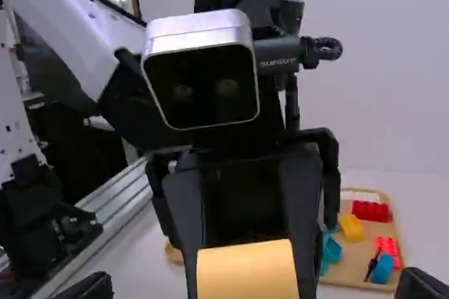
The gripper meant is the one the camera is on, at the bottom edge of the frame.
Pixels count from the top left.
Measured from the fingertips, the curved yellow block at (248, 292) is 0.3in away.
